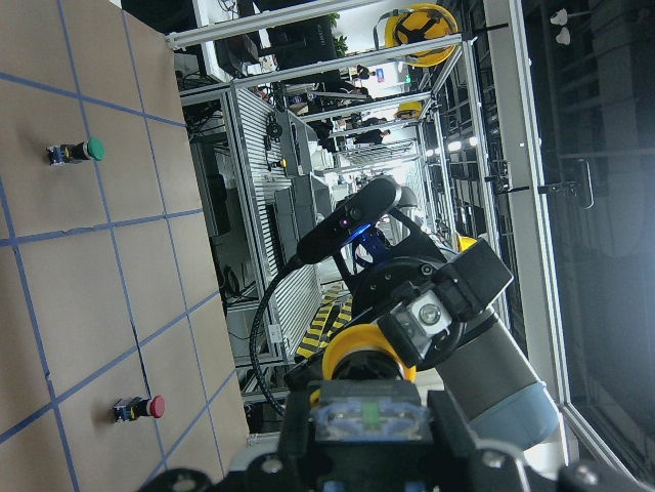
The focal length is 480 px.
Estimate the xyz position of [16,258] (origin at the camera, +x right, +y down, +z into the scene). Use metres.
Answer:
(-0.435, 0.018, 0.651)

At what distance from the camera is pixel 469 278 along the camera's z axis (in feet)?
0.864

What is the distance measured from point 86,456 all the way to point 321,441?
743 mm

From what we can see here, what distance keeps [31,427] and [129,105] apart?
0.663 meters

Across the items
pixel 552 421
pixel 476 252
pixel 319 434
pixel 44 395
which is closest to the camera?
pixel 319 434

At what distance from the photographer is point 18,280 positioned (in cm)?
64.7

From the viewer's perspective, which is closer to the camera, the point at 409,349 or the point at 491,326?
the point at 409,349

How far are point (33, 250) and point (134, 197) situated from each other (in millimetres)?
310

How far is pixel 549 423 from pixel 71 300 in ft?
2.244

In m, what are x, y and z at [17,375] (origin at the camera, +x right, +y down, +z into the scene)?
(-0.411, 0.168, 0.617)

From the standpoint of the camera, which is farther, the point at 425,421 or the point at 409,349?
the point at 409,349

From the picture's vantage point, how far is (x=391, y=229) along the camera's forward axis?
1.107 feet

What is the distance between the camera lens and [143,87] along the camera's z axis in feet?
3.561

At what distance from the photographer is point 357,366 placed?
0.220 metres

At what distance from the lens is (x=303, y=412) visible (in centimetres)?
13.5

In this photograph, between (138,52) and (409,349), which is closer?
(409,349)

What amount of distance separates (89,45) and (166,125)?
0.286m

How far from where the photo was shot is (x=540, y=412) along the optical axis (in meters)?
0.380

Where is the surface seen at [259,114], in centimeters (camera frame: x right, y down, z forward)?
(-33.6, -58.1, 211.2)

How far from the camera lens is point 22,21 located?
2.407ft

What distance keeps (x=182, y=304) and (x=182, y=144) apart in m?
0.426

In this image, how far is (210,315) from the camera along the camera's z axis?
1.235m

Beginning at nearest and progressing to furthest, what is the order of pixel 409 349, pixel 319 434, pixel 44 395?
pixel 319 434, pixel 409 349, pixel 44 395
